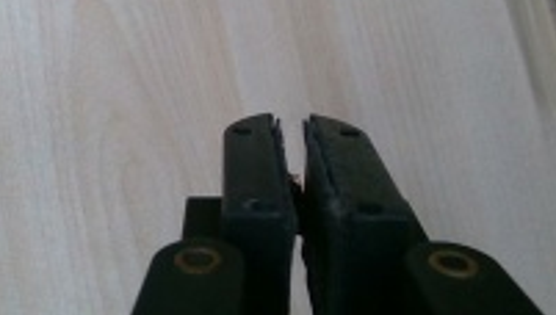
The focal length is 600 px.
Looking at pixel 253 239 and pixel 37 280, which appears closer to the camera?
pixel 253 239

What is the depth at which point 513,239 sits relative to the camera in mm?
177

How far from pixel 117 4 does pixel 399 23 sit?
82mm

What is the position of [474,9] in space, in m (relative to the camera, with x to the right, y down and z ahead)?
(0.056, -0.043, 0.175)

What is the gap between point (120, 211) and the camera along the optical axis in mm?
171

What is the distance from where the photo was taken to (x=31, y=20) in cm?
16.8

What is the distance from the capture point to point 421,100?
0.175 metres

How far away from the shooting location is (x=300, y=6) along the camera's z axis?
17.3 cm

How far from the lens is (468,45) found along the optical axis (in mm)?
175

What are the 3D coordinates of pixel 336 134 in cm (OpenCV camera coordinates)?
(0.9, -0.4, 9.6)

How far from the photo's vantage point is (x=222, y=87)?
6.77 inches

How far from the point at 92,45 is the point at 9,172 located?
0.144 feet

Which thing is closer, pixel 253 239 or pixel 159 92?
pixel 253 239

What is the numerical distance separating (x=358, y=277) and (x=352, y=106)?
103 mm

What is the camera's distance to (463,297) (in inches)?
2.58

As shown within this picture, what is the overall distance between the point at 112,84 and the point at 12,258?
0.058m

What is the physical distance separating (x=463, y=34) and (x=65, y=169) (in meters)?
0.121

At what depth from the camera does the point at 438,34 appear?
0.175 m

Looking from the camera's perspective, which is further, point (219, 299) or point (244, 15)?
point (244, 15)

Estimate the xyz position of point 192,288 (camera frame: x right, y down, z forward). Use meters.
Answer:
(-0.009, 0.014, 0.066)
